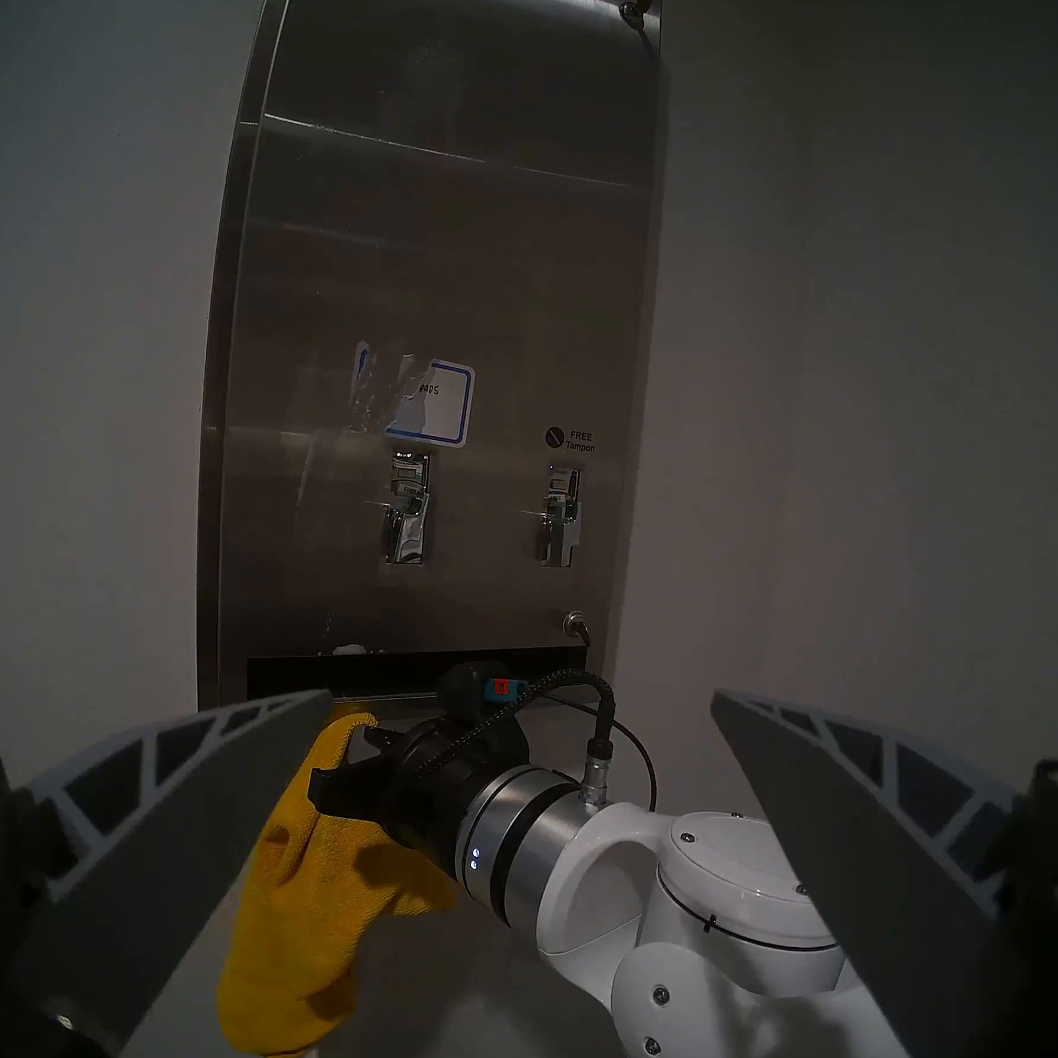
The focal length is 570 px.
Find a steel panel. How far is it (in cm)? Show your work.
Location: (444, 266)
Edges: (210, 318), (647, 344)
Apparent size = sqrt((647 - 210)^2 + (344 - 318)^2) = 438 px
Real size ≈ 32.1 cm
Distance from the camera = focal length * real size / apparent size = 570 * 32.1 / 438 = 41.8 cm
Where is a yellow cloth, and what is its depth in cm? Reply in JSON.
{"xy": [305, 903], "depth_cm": 30.5}
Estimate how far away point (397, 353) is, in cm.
38.1
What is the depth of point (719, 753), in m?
0.639
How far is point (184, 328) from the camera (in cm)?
36.0
